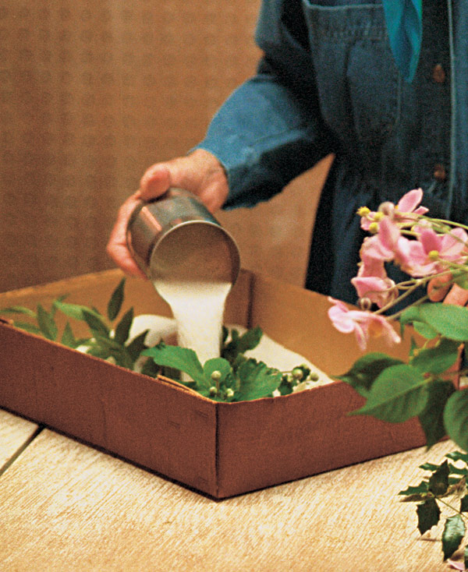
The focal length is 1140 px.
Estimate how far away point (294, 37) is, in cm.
106.4
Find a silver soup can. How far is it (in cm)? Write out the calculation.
Position in the image: (181, 241)
Edges: (131, 216), (239, 270)
Span in the image = √((239 − 131)² + (270 − 216)²) = 121 px
Physical span ≈ 9.6 cm
Distance = focal length × physical span / span in the image = 1140 × 9.6 / 121 = 90.4 cm
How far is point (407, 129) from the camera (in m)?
0.968
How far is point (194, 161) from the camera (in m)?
1.001
